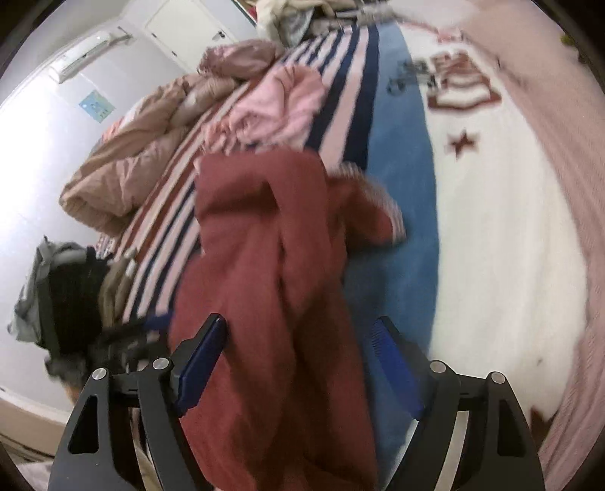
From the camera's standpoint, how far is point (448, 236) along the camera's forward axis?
0.446 feet

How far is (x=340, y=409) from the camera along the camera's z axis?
0.364 ft

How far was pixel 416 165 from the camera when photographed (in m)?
0.175

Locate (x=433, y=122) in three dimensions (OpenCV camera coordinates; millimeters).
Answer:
(143, -142, 182)

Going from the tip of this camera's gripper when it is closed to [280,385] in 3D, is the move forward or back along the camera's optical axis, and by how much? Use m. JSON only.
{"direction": "back", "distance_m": 0.026}

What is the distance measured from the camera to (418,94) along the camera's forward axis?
8.33 inches

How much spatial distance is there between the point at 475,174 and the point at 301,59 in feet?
2.354

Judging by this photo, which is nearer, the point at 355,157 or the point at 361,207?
the point at 361,207

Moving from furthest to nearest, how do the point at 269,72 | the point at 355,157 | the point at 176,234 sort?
the point at 269,72 > the point at 176,234 > the point at 355,157

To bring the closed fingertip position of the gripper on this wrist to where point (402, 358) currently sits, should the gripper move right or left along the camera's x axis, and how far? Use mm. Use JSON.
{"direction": "right", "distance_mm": 38}

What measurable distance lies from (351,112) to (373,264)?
0.230 metres

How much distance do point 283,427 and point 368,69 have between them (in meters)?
0.506

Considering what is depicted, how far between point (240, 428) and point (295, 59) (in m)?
0.904

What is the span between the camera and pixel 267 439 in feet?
0.315

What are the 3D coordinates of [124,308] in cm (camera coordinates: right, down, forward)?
(-33.8, 9.9, 35.9)

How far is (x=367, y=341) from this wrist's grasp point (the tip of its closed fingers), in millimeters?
48

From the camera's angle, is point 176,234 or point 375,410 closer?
point 375,410

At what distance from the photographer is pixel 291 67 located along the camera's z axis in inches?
11.59

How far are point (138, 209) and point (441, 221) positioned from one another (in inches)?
29.81

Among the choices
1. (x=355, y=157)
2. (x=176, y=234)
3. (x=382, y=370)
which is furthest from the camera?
(x=176, y=234)

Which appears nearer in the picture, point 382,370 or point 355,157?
point 382,370

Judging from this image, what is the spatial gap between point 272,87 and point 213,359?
0.382 m

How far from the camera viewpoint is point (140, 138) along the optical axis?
0.590m

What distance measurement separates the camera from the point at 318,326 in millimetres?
126

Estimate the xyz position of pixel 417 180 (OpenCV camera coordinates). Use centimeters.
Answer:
(10.1, -6.5, 16.8)

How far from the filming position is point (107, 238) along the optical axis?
2.504 feet

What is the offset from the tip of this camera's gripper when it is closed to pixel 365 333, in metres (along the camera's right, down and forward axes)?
(0.043, 0.012, 0.011)
